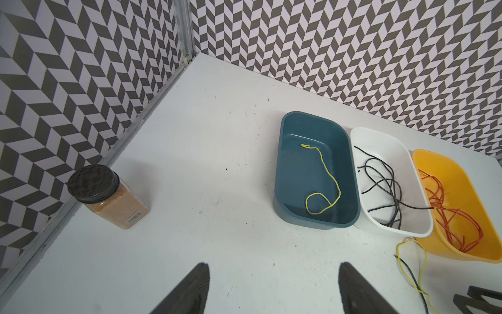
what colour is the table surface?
The table surface is white.

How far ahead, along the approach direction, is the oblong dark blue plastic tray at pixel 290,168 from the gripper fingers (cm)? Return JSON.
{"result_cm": 31.4}

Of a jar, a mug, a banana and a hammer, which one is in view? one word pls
Jar

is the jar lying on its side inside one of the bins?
No, it's out on the table, away from the bins.

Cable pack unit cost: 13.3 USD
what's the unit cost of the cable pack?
The cable pack costs 13.3 USD per unit.

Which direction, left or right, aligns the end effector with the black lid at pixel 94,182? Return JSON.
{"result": "left"}

